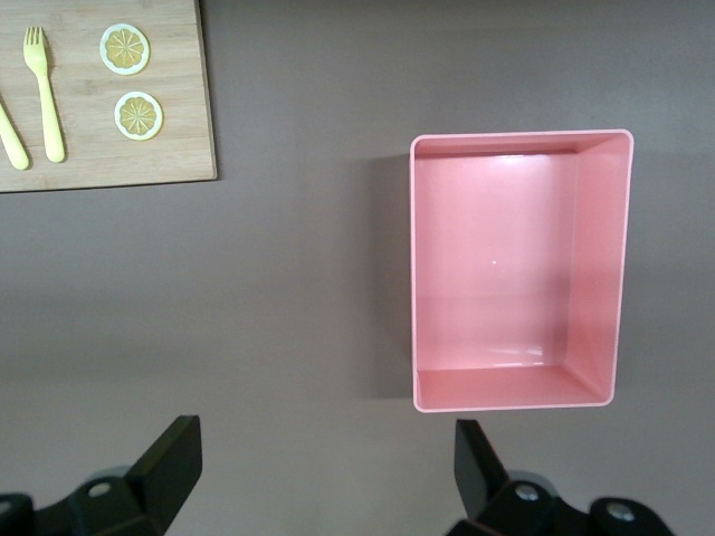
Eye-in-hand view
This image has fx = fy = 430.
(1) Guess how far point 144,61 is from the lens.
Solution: 530 mm
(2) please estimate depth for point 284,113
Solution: 552 mm
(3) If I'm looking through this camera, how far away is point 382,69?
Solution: 542 mm
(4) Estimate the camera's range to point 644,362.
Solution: 613 mm
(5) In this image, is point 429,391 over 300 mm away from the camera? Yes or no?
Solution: yes
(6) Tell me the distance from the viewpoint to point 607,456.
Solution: 640 mm
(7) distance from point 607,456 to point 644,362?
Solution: 153 mm
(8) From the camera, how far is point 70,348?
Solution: 607 mm
